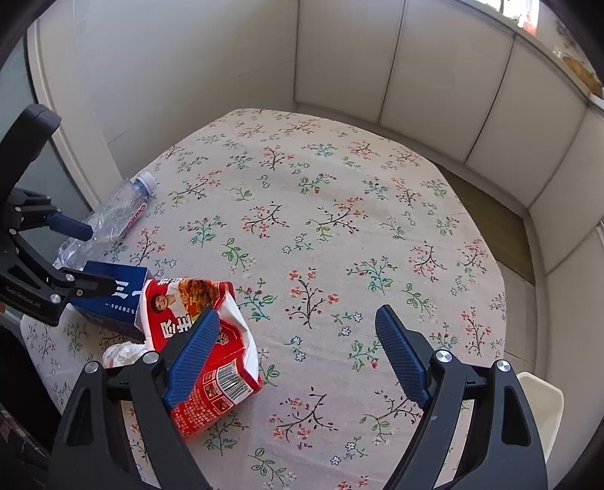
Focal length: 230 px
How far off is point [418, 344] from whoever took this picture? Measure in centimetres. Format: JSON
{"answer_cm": 7.8}
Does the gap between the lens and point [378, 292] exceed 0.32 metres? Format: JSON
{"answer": false}
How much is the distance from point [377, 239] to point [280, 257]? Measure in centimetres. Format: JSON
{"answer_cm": 11.6}
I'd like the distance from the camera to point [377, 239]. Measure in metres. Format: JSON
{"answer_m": 0.263}
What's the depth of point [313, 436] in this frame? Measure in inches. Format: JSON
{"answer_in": 5.8}
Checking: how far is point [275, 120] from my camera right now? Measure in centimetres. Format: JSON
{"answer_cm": 40.6}
